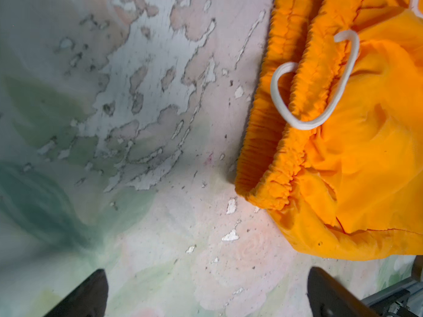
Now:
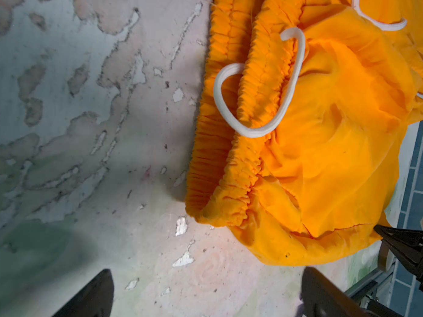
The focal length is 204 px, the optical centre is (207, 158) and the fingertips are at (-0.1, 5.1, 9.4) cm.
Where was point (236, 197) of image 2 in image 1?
[281, 183]
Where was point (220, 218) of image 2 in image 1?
[266, 200]
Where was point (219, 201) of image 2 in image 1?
[267, 183]
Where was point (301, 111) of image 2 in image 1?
[347, 109]
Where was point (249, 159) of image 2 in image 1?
[295, 150]
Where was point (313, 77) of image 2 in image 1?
[363, 77]
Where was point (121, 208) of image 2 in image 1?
[189, 185]
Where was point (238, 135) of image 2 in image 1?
[289, 127]
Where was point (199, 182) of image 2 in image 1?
[248, 168]
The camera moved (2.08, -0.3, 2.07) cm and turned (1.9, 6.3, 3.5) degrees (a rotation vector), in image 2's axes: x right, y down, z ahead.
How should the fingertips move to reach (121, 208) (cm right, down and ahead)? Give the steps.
In image 1: (189, 185)
Lens distortion: small
Corrected for the turn = (189, 185) rotated by (-1.9, -6.3, -3.5) degrees = (168, 194)
Shift in x = 168 − 121 = 47 px
Pixels from centre = 168 − 207 = -39 px
Depth = (focal length × move right − pixels from centre × move ahead) / shift = (204 × 2.08 − (-39) × 2.07) / 47 = (424.32 − (-80.73)) / 47 = 505.05 / 47 = 10.7 cm
Right of the camera ≈ -4.5 cm
Down from the camera ≈ 2.4 cm
From the fingertips = (right, down, depth) − fingertips = (-4.5, 2.4, 10.7) − (-0.1, 5.1, 9.4) = (-4.4, -2.7, 1.3) cm
Between the fingers? no
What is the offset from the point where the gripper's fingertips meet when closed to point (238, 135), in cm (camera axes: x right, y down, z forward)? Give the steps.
In image 1: (289, 127)
Lens distortion: small
Corrected for the turn = (289, 127) rotated by (-1.9, -6.3, -3.5) degrees = (262, 131)
Shift in x = 262 − 238 = 24 px
Pixels from centre = 262 − 207 = 55 px
Depth = (focal length × move right − pixels from centre × move ahead) / shift = (204 × 2.08 − 55 × 2.07) / 24 = (424.32 − 113.85) / 24 = 310.47 / 24 = 12.9 cm
Right of the camera ≈ 2.0 cm
Down from the camera ≈ -1.3 cm
From the fingertips = (right, down, depth) − fingertips = (2.0, -1.3, 12.9) − (-0.1, 5.1, 9.4) = (2.1, -6.4, 3.5) cm
Between the fingers? no
